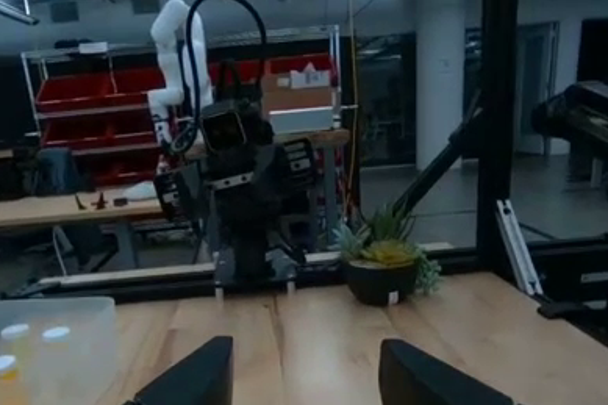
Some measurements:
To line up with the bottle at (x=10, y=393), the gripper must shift left.
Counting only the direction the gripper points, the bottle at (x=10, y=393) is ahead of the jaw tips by 29.1 cm.
